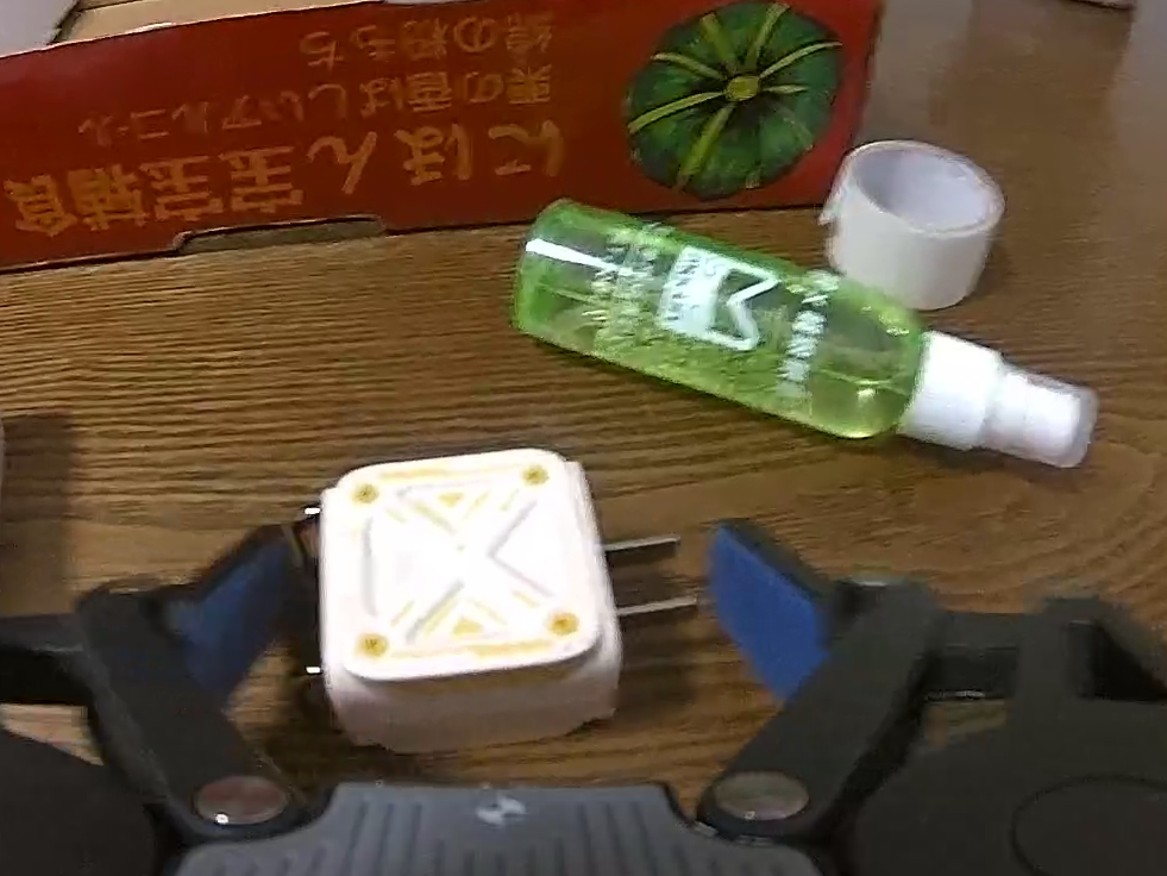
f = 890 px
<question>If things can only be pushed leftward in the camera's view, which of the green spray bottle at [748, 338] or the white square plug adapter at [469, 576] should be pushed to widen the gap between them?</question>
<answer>the white square plug adapter</answer>
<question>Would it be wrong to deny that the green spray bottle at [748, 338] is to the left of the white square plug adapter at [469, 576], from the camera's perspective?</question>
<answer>no</answer>
